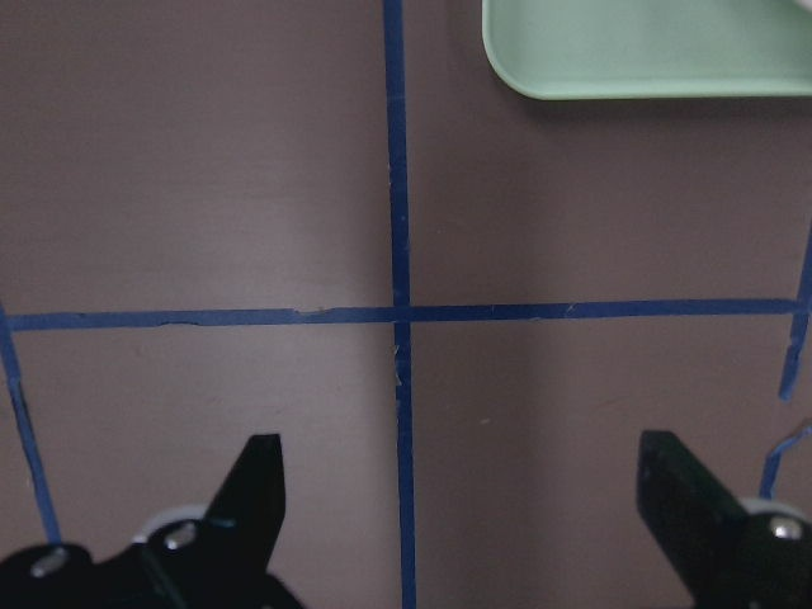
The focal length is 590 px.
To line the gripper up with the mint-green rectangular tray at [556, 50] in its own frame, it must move 12.8 cm up.
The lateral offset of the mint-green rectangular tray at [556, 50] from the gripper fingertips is 4.9 cm to the right.
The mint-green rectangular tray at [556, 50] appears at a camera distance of 27.3 cm.
